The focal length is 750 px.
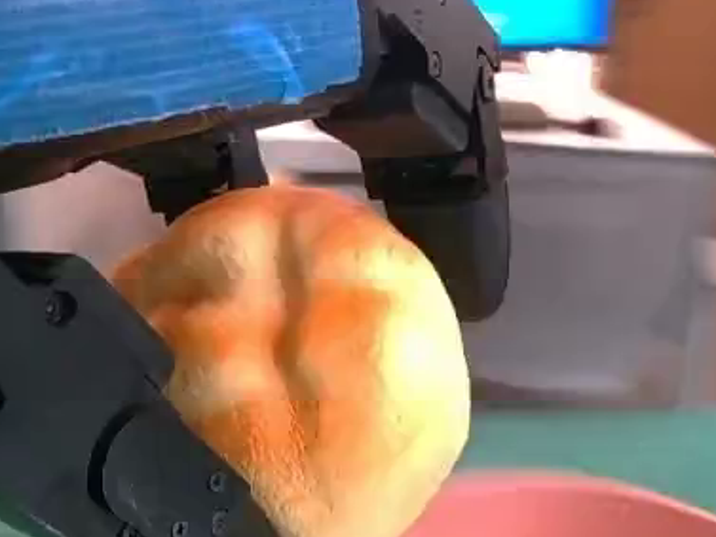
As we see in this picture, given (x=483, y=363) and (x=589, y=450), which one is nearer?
(x=589, y=450)

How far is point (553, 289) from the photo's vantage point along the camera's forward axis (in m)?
1.04

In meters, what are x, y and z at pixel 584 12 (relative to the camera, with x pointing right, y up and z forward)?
(0.393, 0.446, 1.265)

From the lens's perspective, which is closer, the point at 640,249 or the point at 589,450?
the point at 589,450

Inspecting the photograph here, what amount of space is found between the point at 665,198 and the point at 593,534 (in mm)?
769

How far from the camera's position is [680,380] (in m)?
1.01

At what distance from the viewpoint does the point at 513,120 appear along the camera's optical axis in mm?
1186

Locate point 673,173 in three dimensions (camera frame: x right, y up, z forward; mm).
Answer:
(406, 123, 949)

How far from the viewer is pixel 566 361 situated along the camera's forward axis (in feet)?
3.48

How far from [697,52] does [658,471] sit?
3.75 meters

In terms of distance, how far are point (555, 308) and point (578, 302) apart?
0.107 ft

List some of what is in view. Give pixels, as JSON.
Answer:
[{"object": "bread roll", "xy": [299, 370]}]

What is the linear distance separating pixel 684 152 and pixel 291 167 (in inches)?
21.97

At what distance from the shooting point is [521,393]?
3.590 feet

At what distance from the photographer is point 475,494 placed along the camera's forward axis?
0.919 feet

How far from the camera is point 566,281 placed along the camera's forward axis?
103.3cm

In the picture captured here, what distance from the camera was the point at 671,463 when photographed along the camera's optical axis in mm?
465
